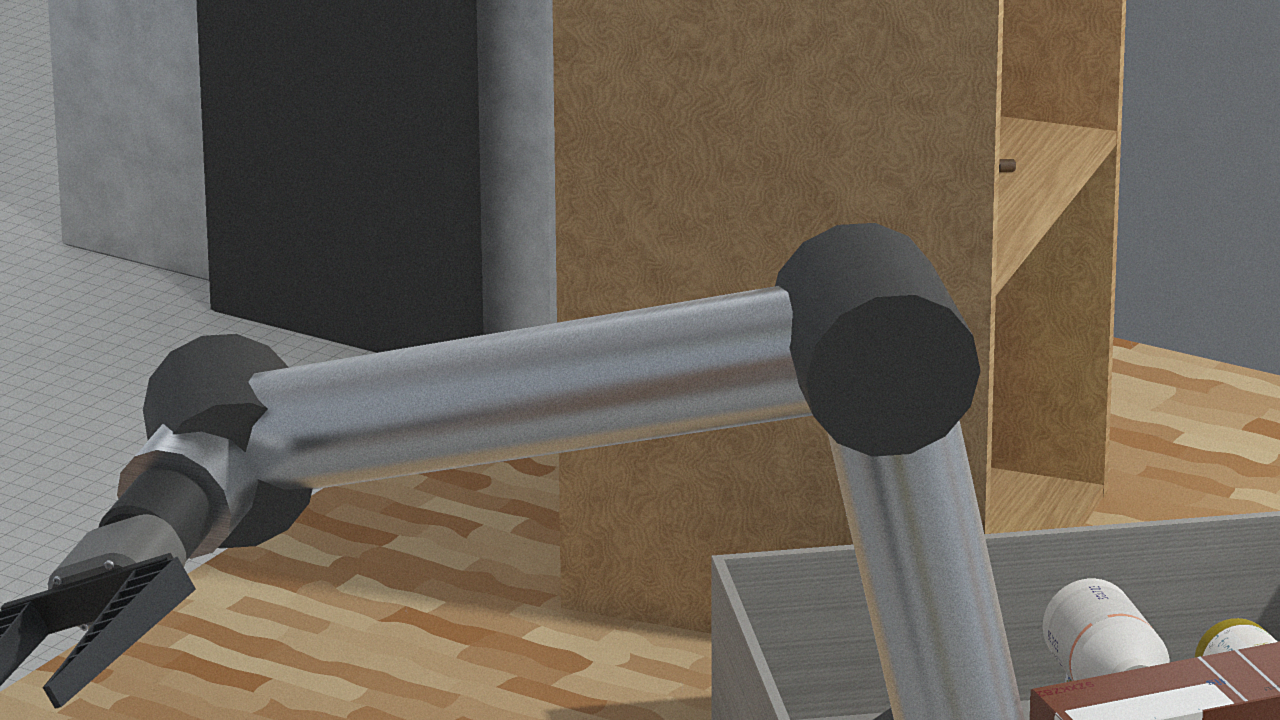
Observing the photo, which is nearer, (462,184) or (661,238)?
(661,238)

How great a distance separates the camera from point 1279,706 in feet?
8.489

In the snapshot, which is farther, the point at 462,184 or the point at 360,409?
the point at 462,184

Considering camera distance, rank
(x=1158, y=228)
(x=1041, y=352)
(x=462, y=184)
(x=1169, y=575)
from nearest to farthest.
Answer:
(x=1169, y=575), (x=1041, y=352), (x=1158, y=228), (x=462, y=184)

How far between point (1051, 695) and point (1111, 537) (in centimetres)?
38.4

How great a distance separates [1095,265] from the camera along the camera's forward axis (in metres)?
3.208

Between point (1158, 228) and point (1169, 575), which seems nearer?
point (1169, 575)

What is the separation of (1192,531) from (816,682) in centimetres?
25.6

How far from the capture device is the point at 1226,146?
4.911 m

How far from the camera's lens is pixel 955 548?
7.623 feet

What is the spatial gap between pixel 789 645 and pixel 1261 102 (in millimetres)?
2047

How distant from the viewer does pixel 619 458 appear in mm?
3062

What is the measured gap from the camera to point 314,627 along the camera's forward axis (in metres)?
3.099

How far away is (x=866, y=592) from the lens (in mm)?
2352

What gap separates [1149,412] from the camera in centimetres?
340.5

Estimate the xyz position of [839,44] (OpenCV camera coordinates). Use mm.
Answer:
(123, -194, 2890)

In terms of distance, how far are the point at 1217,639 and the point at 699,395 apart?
612mm

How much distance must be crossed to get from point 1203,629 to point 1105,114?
37.9cm

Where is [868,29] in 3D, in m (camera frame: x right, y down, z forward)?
(0.140, -0.203, 2.879)

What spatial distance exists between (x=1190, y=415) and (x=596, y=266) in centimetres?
58.4

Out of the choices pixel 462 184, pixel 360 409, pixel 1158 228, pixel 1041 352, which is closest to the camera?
pixel 360 409

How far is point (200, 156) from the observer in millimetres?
5898

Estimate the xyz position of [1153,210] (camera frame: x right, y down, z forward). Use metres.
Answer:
(0.545, -0.159, 4.986)
